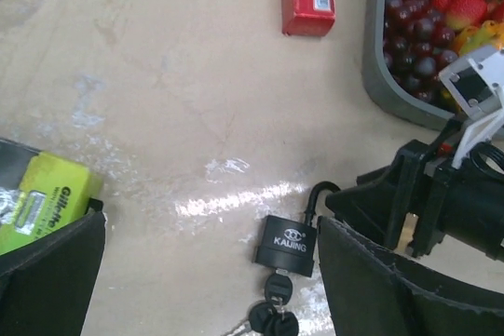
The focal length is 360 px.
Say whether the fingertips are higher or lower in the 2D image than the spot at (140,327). The fingertips are higher in the 2D image.
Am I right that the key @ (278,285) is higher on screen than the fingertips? No.
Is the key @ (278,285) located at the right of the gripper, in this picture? Yes
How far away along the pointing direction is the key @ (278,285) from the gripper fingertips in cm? Roughly 6.2 cm ahead of the tips.
